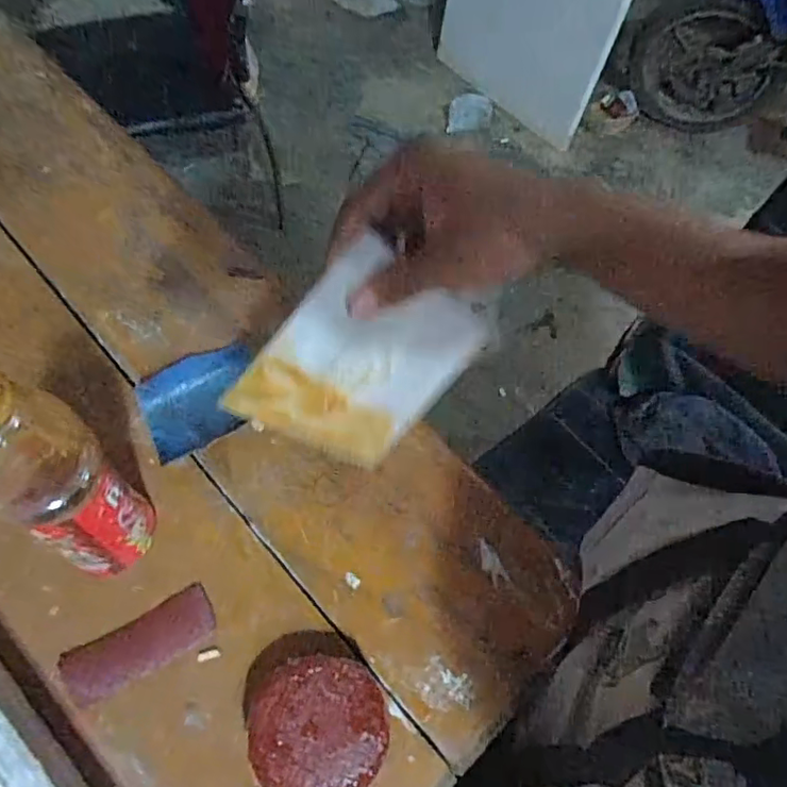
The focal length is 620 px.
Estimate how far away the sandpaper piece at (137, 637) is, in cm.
42.8
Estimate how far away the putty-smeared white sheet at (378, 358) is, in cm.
38.4
